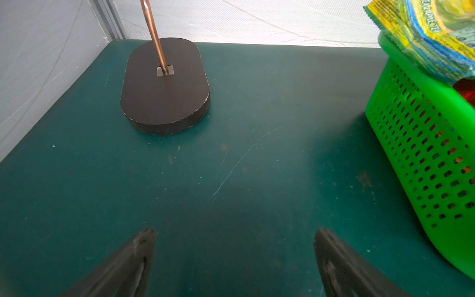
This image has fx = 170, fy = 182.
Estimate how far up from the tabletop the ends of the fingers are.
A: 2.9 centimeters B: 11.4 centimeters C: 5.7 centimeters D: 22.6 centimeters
C
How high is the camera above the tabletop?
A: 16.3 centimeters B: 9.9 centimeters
A
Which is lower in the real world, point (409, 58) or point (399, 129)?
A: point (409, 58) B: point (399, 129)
B
